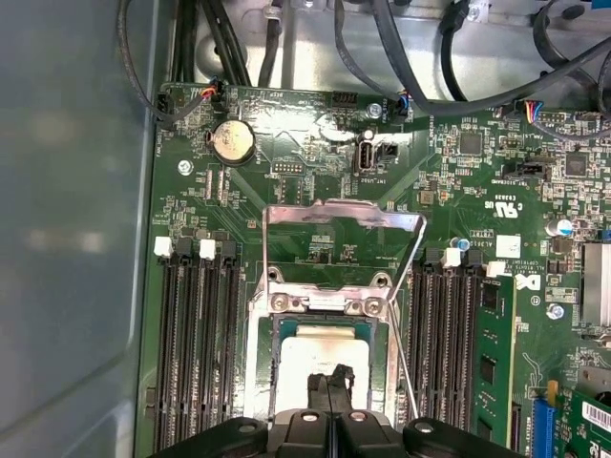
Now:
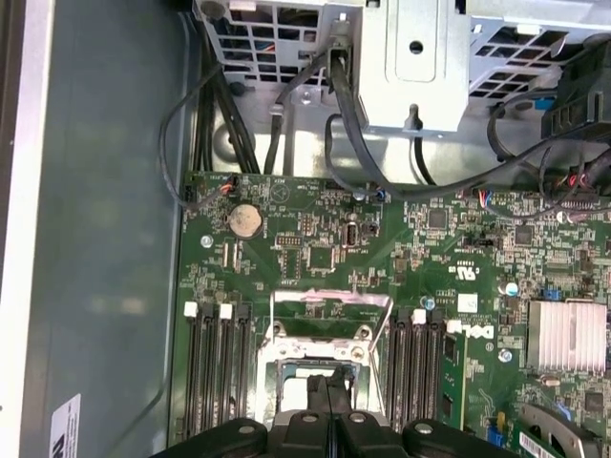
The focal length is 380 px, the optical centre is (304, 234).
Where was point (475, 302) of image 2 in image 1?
[518, 246]
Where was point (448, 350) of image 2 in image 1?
[488, 300]
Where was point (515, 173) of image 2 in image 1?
[562, 93]
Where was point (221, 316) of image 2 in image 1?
[202, 255]
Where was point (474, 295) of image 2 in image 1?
[517, 236]
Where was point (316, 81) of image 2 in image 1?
out of view
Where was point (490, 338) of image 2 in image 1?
[536, 290]
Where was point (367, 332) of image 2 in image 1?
[384, 281]
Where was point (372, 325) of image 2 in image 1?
[392, 272]
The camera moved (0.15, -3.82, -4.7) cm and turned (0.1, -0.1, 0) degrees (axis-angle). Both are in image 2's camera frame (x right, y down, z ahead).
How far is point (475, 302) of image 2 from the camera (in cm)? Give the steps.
Same point in image 1: (518, 246)
Lens distortion: small
With the camera's turn undone = (518, 246) rotated by (-0.1, 0.1, 0) degrees = (519, 247)
Parallax in y = 247 - 302 = -55 px
Pixels from centre = 247 - 234 = 13 px
Depth = (focal length · move down - pixels from centre · move ahead) / parallax = (380 · (-3.82) - 13 · (-4.7)) / (-55) = (-1451.6 - (-61.1)) / (-55) = -1390.5 / (-55) = 25.3 cm
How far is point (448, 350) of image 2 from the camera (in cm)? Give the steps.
Same point in image 1: (488, 300)
Lens distortion: small
With the camera's turn undone = (488, 300) rotated by (-0.1, 0.1, 0) degrees = (489, 301)
Parallax in y = 301 - 350 = -49 px
Pixels from centre = 301 - 234 = 67 px
Depth = (focal length · move down - pixels from centre · move ahead) / parallax = (380 · (-3.82) - 67 · (-4.7)) / (-49) = (-1451.6 - (-314.9)) / (-49) = -1136.7 / (-49) = 23.2 cm
